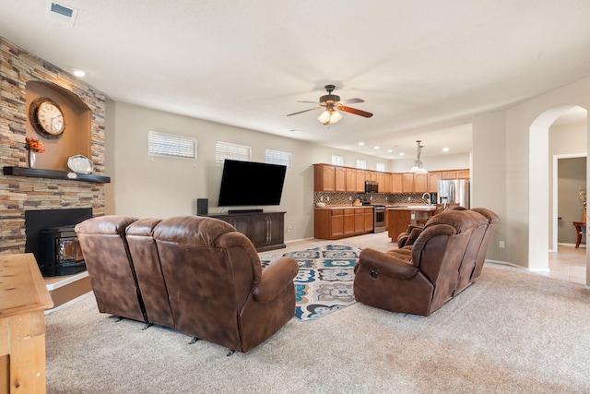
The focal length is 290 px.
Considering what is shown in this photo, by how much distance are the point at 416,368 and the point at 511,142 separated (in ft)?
15.4

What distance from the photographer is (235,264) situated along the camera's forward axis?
201cm

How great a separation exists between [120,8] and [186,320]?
2.64 m

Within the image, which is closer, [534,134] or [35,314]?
[35,314]

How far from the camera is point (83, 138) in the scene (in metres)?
4.22

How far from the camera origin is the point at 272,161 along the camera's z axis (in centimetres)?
721

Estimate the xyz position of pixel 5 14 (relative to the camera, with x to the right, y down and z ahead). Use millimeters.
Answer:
(-2511, -1586, 2510)

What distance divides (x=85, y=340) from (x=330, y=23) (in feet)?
11.5

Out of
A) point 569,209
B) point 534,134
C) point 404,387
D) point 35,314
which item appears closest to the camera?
point 35,314

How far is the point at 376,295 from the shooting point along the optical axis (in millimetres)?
3105

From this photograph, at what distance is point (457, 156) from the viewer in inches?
402

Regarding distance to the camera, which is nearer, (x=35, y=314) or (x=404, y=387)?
(x=35, y=314)

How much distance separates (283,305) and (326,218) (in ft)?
18.1

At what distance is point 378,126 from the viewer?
6316 millimetres

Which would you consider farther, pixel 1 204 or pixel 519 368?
pixel 1 204

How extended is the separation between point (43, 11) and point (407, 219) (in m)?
7.58

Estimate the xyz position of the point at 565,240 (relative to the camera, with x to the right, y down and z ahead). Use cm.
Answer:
(660, 106, 704)

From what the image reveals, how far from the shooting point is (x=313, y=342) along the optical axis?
7.93 feet

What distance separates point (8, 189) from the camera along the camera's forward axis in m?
3.06

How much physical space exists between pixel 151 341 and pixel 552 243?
780cm

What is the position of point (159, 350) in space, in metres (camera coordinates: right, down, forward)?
(-1.08, 1.23, 2.31)

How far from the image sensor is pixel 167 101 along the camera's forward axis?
4.73m

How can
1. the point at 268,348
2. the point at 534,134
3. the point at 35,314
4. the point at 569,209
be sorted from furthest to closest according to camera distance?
the point at 569,209
the point at 534,134
the point at 268,348
the point at 35,314
